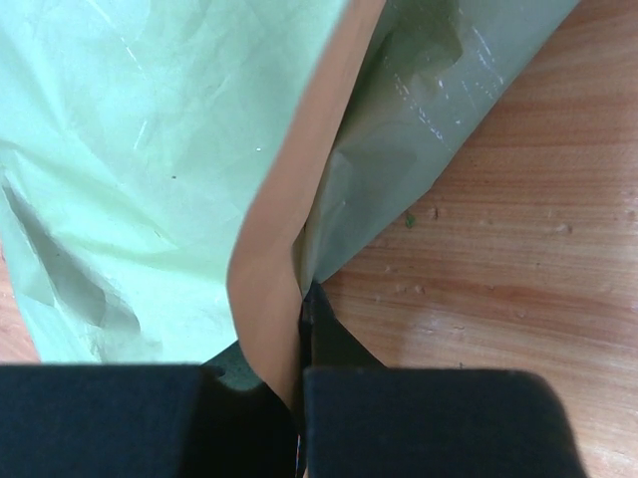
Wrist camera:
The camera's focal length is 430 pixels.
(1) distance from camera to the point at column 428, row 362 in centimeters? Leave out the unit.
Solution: 15.3
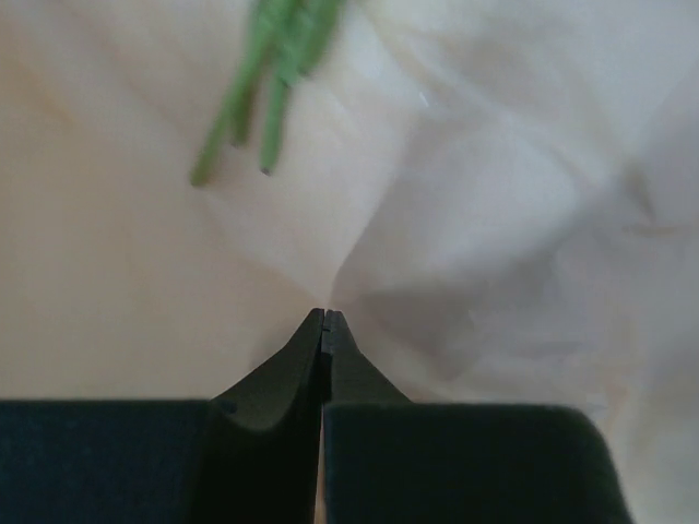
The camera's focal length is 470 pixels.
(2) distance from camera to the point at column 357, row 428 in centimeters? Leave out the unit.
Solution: 3.2
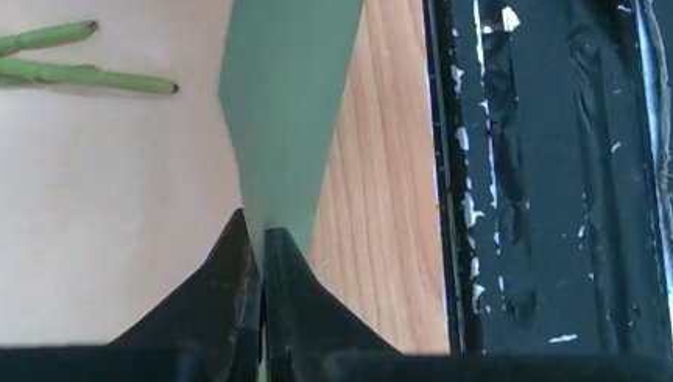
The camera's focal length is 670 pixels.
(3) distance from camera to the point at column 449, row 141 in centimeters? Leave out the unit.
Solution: 22.2
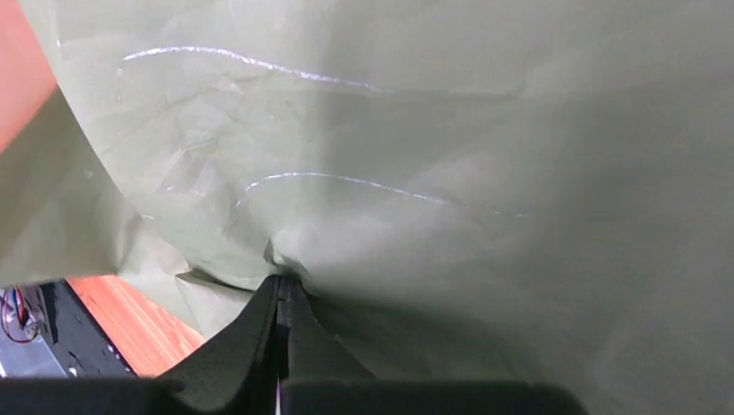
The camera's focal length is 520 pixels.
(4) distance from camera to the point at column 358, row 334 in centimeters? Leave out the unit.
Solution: 13.5
